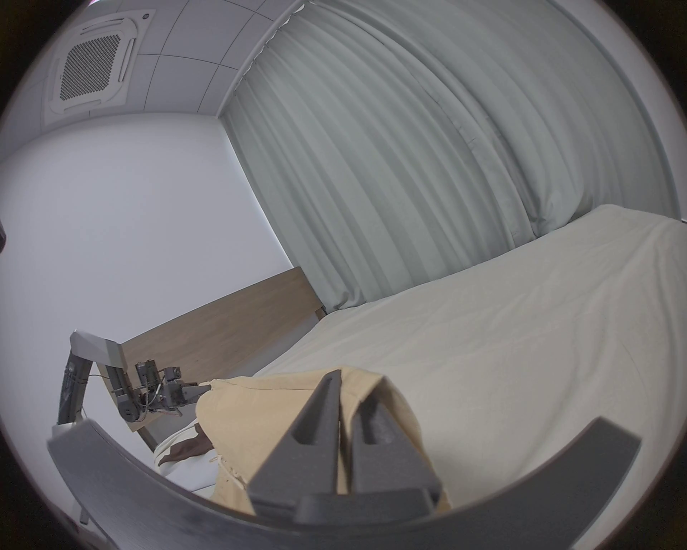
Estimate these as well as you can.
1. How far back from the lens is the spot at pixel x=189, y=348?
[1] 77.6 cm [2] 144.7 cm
1
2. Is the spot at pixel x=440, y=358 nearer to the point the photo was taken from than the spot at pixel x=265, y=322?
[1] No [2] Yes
2
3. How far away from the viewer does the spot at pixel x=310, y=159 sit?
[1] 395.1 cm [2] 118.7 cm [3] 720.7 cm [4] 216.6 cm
2
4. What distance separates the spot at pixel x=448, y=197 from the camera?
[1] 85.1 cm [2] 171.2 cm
1
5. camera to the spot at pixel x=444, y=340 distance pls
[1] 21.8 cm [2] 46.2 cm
2
